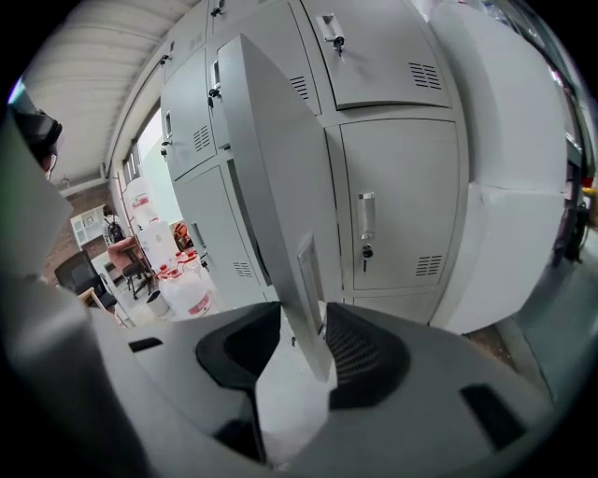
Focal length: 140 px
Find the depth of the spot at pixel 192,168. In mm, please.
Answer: 369mm
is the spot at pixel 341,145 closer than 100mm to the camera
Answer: No
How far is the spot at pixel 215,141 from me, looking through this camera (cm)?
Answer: 31.3cm
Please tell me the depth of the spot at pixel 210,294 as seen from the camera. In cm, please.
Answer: 89.6cm
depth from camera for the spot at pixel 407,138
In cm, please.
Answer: 21.0cm
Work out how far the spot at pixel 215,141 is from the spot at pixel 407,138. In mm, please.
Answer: 468mm
